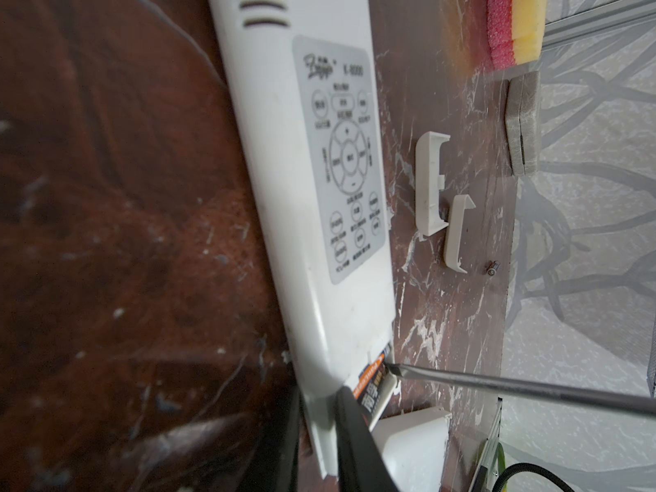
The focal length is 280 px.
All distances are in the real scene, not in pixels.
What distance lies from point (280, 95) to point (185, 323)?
0.06m

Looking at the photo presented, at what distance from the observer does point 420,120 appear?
6.59 inches

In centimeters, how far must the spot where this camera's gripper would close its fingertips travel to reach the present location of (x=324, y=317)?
3.2

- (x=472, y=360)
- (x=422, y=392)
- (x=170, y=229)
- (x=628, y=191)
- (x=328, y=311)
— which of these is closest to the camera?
(x=170, y=229)

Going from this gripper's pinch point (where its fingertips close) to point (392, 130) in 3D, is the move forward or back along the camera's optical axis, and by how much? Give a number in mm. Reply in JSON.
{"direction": "forward", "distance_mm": 47}

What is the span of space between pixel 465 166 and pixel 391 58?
0.500 ft

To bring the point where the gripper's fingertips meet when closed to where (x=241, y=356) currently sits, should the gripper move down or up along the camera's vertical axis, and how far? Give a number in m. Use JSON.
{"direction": "up", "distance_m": 0.021}

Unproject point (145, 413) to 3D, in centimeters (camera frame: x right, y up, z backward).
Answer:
(-4.1, -3.5, -6.0)

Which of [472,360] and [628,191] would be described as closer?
[472,360]

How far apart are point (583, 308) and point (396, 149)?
640 mm

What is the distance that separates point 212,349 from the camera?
0.07 m

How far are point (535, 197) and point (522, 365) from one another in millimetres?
341

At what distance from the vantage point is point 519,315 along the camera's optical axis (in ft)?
2.04

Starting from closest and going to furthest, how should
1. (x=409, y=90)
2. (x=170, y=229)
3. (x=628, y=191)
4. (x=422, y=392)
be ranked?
(x=170, y=229)
(x=409, y=90)
(x=422, y=392)
(x=628, y=191)

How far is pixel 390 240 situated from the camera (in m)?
0.15

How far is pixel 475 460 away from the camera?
42.9 centimetres

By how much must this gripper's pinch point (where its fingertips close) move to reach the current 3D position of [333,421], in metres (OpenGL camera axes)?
(0.006, -0.007, -0.003)

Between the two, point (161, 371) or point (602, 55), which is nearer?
point (161, 371)

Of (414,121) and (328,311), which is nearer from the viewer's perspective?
(328,311)

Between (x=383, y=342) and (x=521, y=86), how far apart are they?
0.43 metres

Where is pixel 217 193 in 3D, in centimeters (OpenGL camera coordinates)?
(-2.9, 1.3, -7.0)

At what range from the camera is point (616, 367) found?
532 mm

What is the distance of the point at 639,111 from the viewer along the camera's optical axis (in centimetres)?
51.5

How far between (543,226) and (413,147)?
59.0cm

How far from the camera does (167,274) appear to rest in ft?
0.20

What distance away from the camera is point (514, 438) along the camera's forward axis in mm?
627

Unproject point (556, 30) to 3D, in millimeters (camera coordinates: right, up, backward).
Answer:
(447, 396, -560)
